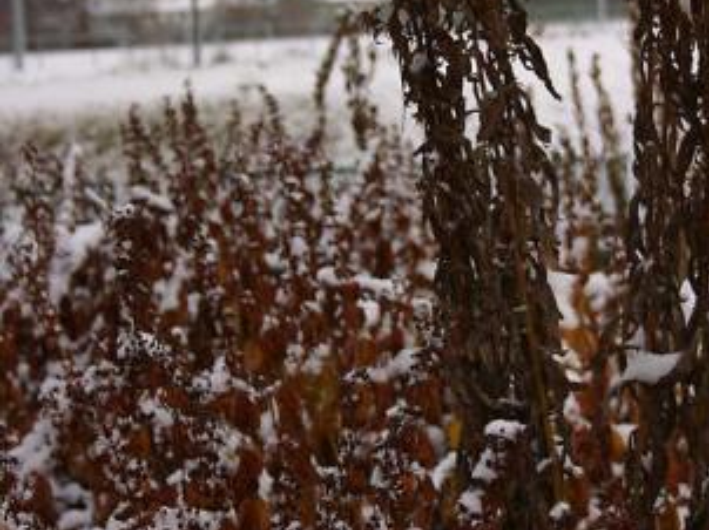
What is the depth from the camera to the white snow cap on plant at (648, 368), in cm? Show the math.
Edges: (625, 365), (679, 368)
True size across the view ≈ 8.9 cm
Apparent size = sqrt((679 - 625)^2 + (368 - 365)^2) = 54 px
Focal length ≈ 1390 px
Depth = focal length * true size / apparent size = 1390 * 8.9 / 54 = 229.1 cm
